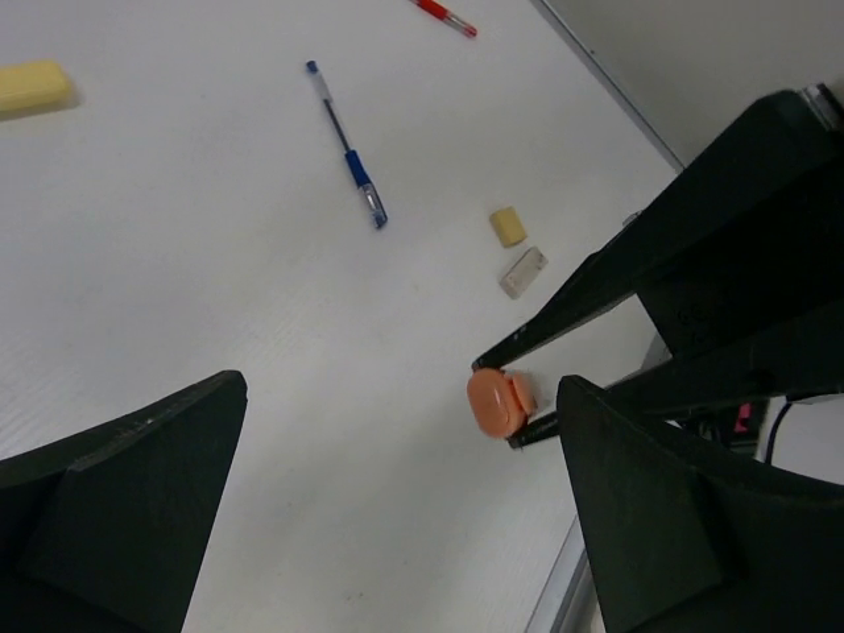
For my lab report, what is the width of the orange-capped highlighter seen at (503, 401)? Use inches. roughly 0.8 in
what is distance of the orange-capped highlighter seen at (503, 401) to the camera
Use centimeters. roughly 17.1 cm
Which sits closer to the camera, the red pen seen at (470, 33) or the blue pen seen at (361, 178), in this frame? the blue pen
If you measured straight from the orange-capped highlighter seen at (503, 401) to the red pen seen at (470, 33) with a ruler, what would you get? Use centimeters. roughly 47.5 cm
